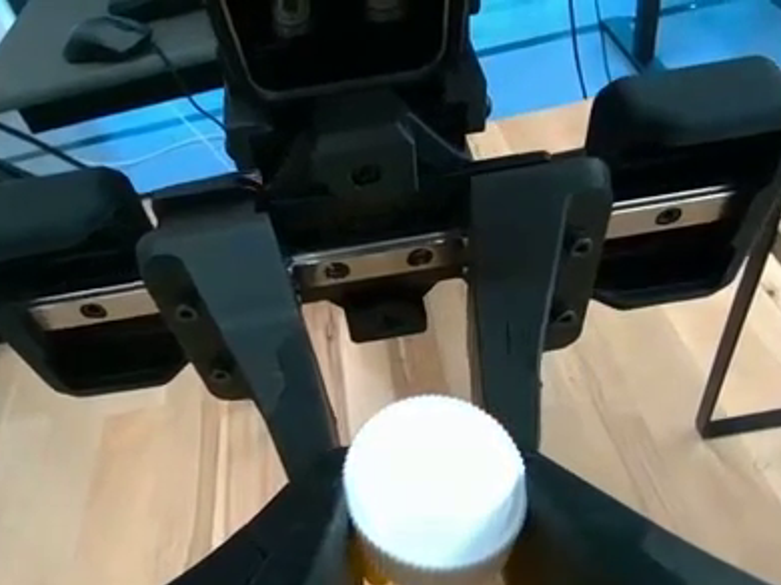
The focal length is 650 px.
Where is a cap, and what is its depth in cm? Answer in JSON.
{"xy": [433, 491], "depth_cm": 9.0}
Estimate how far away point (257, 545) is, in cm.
7.0
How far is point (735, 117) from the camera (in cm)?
13.7
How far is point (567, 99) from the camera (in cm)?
225.9
